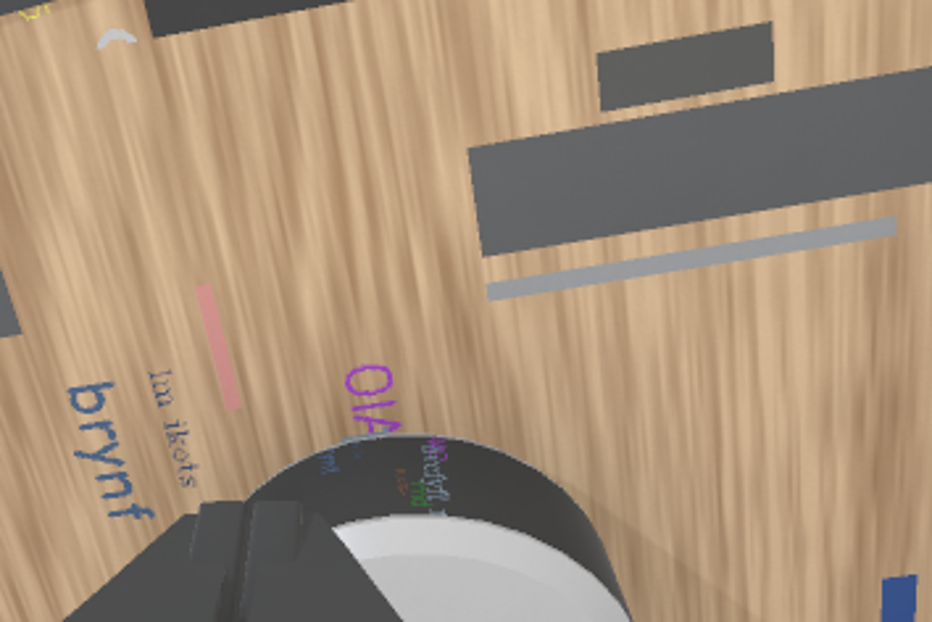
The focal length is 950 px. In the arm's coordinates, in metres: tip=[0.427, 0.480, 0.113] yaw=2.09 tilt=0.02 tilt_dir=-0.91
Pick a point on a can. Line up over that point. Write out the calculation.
Can: at (496, 599)
Spot straight below the gripper: (290, 306)
Error right in the picture ≈ 0.035 m
Error up in the picture ≈ -0.039 m
Picture right, in the arm's axes = (cos(yaw), sin(yaw)) = (cos(2.09), sin(2.09)) = (-0.496, 0.868)
Picture up, in the arm's axes = (-sin(yaw), cos(yaw)) = (-0.868, -0.496)
Move = error right × picture right + error up × picture up = 0.035 × (-0.496, 0.868) + (-0.039) × (-0.868, -0.496) = (0.016, 0.050) m
Goal = tip + move = (0.427, 0.480) + (0.016, 0.050) = (0.443, 0.530) m
Length of the move = √(0.016² + 0.050²) = 0.052 m
Already lined up (within 0.02 m)? 0.052 ≥ 0.02, so no
